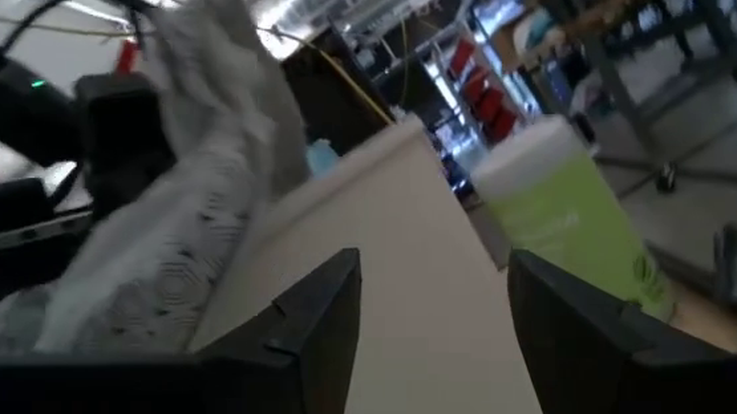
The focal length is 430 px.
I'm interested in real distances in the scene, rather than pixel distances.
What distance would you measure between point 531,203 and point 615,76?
2098 millimetres

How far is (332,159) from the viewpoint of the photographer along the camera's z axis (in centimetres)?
112.9

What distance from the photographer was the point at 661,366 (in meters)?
0.054

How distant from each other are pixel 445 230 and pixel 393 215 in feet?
0.103

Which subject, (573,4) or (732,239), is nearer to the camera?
(732,239)

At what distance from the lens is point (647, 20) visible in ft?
7.573

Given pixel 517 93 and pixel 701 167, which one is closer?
pixel 701 167

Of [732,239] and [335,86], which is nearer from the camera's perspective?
[732,239]

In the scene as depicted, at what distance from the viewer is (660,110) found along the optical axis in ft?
6.794

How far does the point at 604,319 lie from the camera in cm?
6.7

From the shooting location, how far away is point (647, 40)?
2.337 m

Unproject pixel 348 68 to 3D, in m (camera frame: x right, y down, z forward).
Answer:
(-0.059, -0.423, 1.306)

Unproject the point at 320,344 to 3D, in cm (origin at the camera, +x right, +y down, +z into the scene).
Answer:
(-0.8, 2.2, 7.2)

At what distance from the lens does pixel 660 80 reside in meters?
2.285

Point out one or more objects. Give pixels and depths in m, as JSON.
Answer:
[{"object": "pale green container", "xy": [559, 220], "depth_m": 0.376}]

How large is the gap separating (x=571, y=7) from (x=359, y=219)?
236.6cm

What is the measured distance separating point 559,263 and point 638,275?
0.234 feet

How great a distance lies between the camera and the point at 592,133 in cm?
333.1
